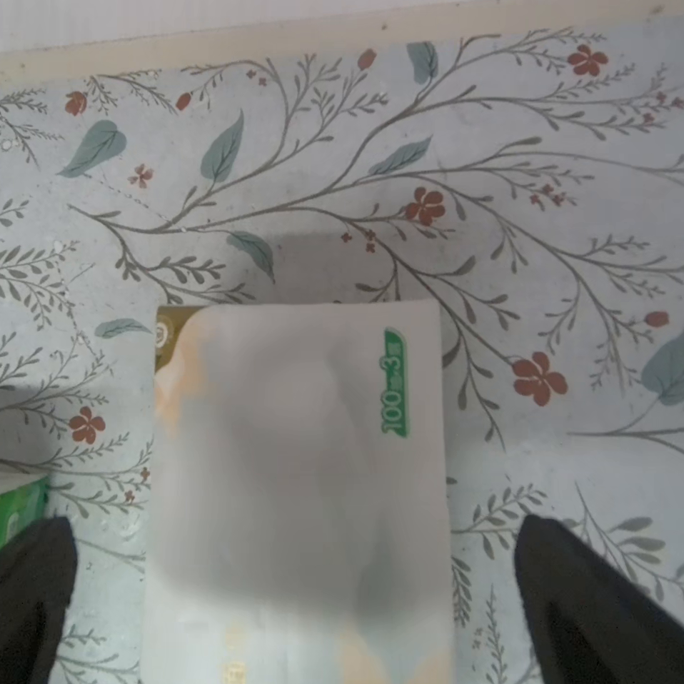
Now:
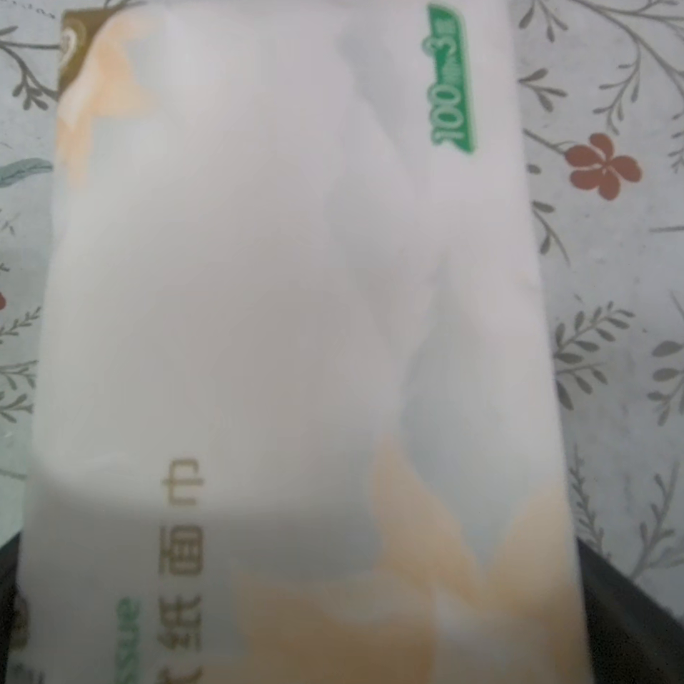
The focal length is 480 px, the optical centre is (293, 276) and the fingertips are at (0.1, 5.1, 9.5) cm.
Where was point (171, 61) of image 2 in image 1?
[226, 359]
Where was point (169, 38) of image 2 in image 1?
[225, 341]
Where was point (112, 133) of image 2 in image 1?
[191, 407]
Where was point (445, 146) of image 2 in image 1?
[389, 433]
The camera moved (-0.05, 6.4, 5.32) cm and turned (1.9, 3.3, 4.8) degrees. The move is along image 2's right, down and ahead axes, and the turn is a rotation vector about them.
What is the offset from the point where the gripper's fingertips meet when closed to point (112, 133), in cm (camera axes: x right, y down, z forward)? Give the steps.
In image 1: (191, 407)
Lens distortion: small, but non-square pixels can throw off triangulation
Depth ≈ 8.6 cm
Right of the camera ≈ -3.3 cm
Down from the camera ≈ -2.4 cm
Offset = (right, down, depth) - fingertips = (-3.3, -2.4, 8.6) - (0.1, 5.1, 9.5) = (-3.4, -7.5, -0.9) cm
Between the fingers? no
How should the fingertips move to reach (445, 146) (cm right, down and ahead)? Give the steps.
In image 1: (389, 433)
Lens distortion: small, but non-square pixels can throw off triangulation
Depth ≈ 8.3 cm
Right of the camera ≈ 2.6 cm
Down from the camera ≈ -2.1 cm
Offset = (right, down, depth) - fingertips = (2.6, -2.1, 8.3) - (0.1, 5.1, 9.5) = (2.5, -7.2, -1.2) cm
Between the fingers? no
